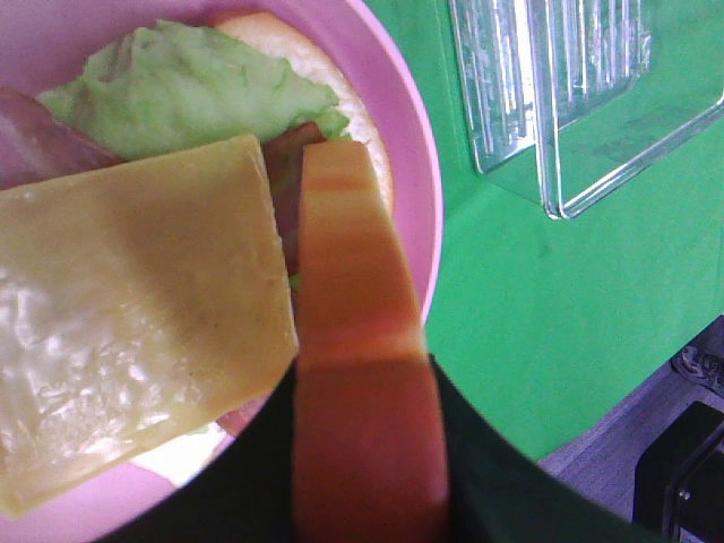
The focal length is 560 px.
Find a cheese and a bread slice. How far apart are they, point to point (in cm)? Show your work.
Cheese: at (147, 321), depth ≈ 15.1 cm
Bread slice: at (257, 28), depth ≈ 15.5 cm
Difference across the image ≈ 8.5 cm
Depth difference = 15.5 − 15.1 = 0.4 cm
Straight-line distance = √(difference across the image² + depth difference²) = √(8.5² + 0.4²) = 8.5 cm
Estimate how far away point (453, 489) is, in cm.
7.1
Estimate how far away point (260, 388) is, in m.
0.169
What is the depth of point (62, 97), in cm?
13.2
